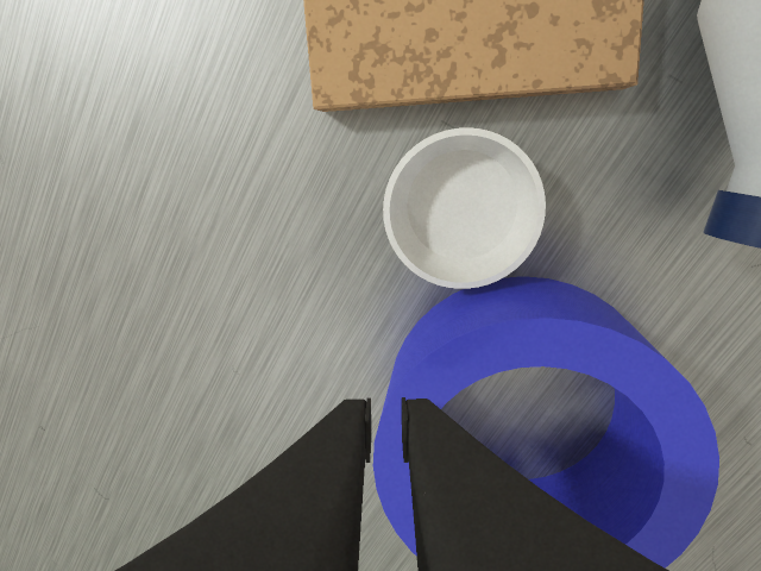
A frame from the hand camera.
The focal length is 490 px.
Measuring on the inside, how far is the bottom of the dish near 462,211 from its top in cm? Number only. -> 1.6
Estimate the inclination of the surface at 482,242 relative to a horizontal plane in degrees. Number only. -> 0
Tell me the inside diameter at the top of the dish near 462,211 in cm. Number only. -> 4.9
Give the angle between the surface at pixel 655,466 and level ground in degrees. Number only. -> 90
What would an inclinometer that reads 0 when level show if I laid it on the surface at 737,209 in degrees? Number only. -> 64
